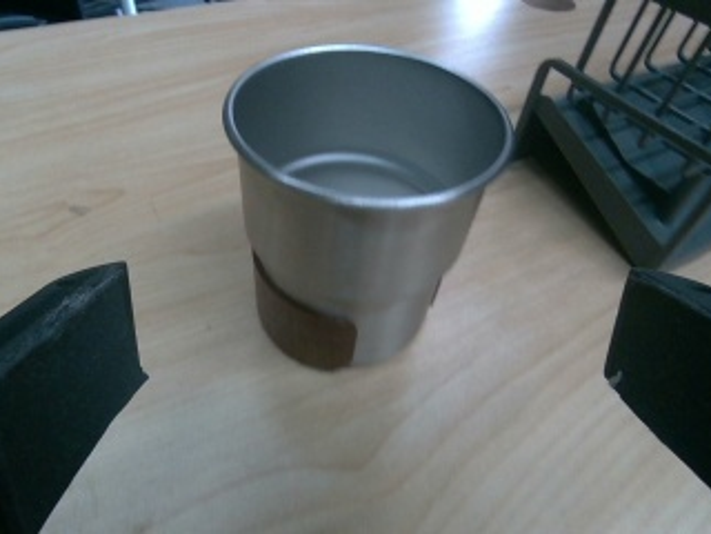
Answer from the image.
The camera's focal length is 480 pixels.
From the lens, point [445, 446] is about 16.2 cm away.
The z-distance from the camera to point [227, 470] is 14.9 cm.
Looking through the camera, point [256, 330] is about 18.2 cm away.
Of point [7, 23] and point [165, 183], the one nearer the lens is point [165, 183].
